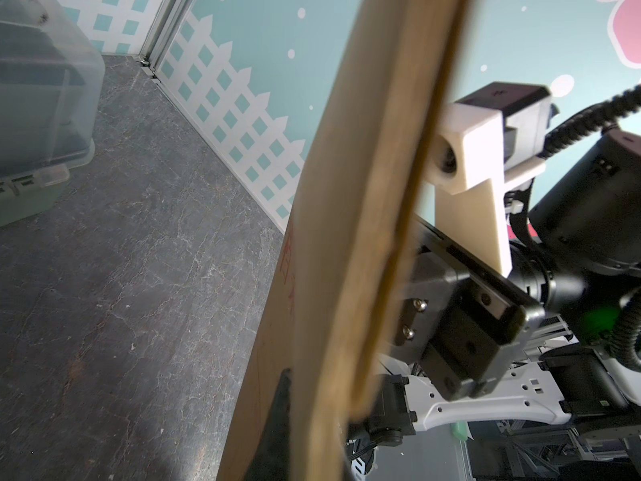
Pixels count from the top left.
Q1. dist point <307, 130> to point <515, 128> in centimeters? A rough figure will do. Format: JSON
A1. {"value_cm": 53}

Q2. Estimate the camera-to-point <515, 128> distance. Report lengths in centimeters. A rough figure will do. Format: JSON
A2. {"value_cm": 12}

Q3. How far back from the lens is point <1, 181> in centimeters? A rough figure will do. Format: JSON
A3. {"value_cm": 19}

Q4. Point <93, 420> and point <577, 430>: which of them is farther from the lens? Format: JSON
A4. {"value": "point <577, 430>"}

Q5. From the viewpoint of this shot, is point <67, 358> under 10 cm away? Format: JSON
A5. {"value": false}

